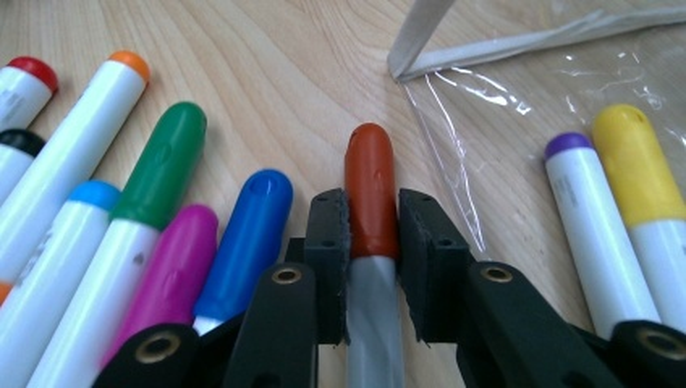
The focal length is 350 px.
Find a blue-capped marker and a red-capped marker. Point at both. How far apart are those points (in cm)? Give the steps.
Blue-capped marker: at (36, 303), depth ≈ 8.9 cm
Red-capped marker: at (374, 350), depth ≈ 7.4 cm
Gap across the image ≈ 8.5 cm
Depth gap = 8.9 − 7.4 = 1.5 cm
Total distance = √(gap across the image² + depth gap²) = √(8.5² + 1.5²) = 8.6 cm
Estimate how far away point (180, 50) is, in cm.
15.1
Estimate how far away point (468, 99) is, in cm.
14.2
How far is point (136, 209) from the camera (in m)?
0.10
